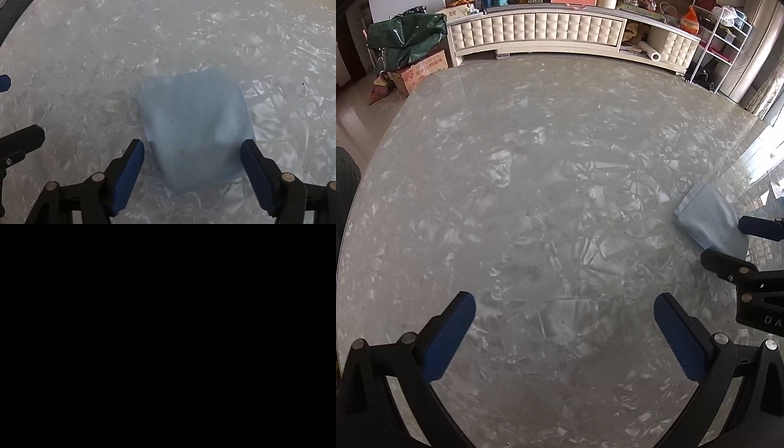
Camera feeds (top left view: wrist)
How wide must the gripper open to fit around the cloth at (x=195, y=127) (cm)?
7.2
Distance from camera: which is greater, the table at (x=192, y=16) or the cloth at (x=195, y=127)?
table
